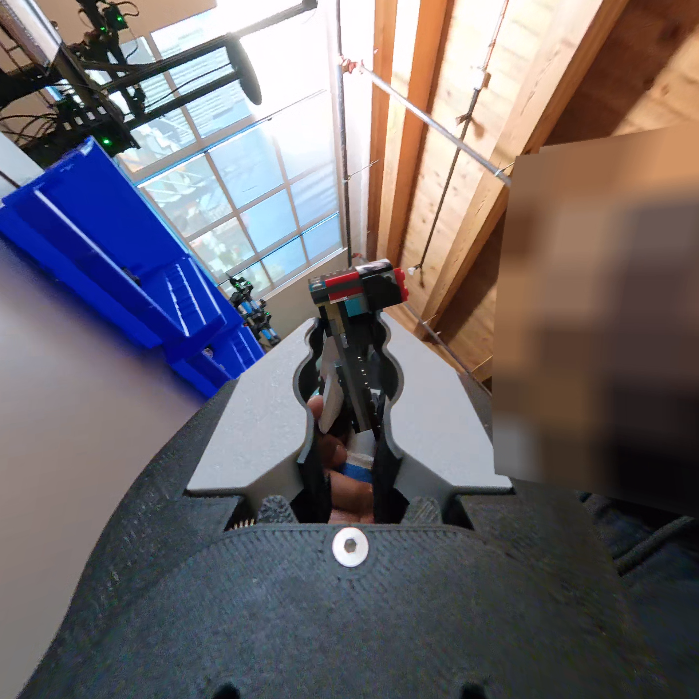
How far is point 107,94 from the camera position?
1.132 metres

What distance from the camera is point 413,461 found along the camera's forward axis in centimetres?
6.8

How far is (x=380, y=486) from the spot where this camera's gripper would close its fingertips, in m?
0.123

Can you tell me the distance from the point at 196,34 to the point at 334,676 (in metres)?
3.095

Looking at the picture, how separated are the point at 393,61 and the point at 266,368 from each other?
3503mm

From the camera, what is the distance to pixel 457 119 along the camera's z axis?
248.6 cm

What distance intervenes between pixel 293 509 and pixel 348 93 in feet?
12.247

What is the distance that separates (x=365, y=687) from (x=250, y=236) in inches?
162.25

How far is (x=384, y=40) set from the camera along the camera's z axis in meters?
2.572

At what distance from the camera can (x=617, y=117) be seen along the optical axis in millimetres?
1815

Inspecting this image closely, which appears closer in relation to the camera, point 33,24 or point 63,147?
point 33,24

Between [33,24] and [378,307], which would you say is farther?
[33,24]

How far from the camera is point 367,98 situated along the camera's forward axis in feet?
9.684

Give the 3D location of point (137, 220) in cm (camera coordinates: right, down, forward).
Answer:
(-37.8, -23.1, 52.3)

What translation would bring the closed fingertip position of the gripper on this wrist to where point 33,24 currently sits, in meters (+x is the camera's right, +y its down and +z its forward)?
(-0.950, -0.961, 0.729)

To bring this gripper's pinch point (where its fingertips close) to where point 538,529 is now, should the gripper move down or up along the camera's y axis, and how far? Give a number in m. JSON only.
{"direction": "down", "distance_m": 0.051}

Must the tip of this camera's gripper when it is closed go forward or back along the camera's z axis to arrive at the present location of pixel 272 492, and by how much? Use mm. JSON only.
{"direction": "back", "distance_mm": 86}

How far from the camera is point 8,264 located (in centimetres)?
25.2

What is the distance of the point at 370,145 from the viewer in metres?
3.362

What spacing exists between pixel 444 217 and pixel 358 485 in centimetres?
392.7

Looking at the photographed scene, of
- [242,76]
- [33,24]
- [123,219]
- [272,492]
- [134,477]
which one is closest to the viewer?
[272,492]

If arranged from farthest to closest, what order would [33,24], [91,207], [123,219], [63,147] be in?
[63,147]
[33,24]
[123,219]
[91,207]

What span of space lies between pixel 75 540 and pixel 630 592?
35.9 cm

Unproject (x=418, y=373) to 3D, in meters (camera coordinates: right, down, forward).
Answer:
(0.022, 0.008, 0.095)

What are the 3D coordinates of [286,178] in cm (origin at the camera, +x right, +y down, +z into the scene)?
(-72.1, -195.9, 336.8)

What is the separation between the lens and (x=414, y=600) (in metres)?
0.044

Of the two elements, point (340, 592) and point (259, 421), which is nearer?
point (340, 592)
